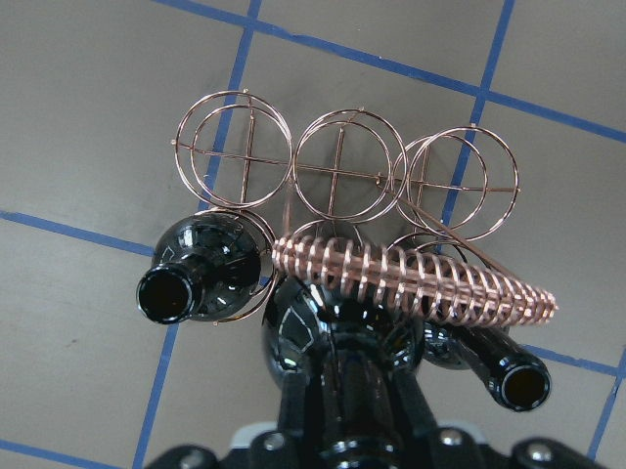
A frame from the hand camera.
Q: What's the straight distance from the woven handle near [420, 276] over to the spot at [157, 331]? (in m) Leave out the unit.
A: 0.384
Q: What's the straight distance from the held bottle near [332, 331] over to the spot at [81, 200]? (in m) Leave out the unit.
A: 0.367
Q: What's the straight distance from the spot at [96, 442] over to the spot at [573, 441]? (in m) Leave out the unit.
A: 0.511
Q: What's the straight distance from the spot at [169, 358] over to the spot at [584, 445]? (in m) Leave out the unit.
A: 0.457
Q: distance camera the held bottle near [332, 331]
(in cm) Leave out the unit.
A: 16.5
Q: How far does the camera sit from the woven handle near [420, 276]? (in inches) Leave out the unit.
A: 5.4
